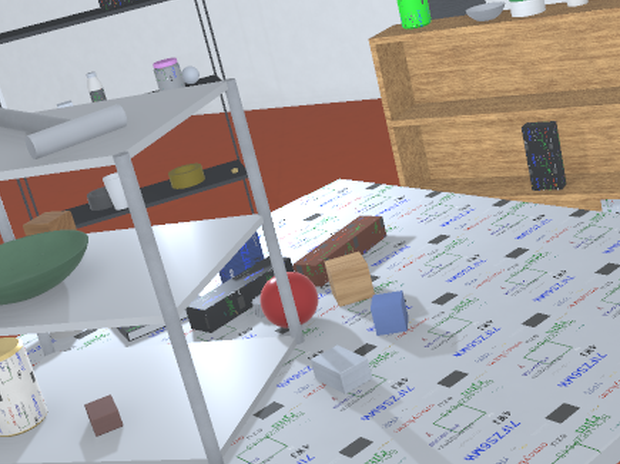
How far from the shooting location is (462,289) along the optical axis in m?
1.44

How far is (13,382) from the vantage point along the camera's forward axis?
130.9 centimetres

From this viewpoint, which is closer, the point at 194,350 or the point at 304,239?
the point at 194,350

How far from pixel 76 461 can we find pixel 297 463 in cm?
28.3

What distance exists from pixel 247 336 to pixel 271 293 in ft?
0.28

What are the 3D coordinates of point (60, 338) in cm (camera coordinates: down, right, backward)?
(16.7, -39.3, -162.9)

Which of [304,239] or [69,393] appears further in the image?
[304,239]

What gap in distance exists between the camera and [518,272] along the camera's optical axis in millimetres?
1452

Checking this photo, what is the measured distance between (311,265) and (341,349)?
0.29 metres

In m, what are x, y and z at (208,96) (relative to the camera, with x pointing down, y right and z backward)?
(-0.164, -0.122, -1.232)

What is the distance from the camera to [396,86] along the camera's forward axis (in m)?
2.91

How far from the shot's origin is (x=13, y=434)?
1326 mm

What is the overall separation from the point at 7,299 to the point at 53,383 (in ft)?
0.90

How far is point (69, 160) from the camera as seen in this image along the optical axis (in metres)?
1.07

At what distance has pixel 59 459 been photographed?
4.089ft

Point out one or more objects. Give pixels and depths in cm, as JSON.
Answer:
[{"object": "block", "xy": [349, 279], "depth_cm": 147.6}, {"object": "box", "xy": [339, 245], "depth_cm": 161.5}]

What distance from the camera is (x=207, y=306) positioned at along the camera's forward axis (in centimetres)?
150.6
